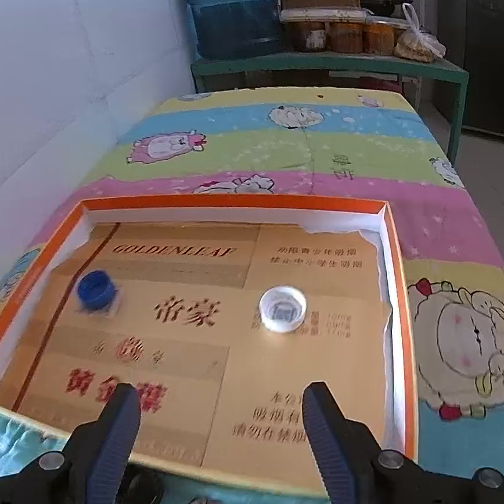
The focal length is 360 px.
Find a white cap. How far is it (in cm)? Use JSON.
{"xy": [284, 304], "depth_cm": 24.0}
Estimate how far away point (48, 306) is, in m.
0.288
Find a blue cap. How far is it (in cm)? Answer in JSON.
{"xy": [97, 291], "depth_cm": 27.1}
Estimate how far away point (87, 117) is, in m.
0.472
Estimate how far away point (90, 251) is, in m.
0.333
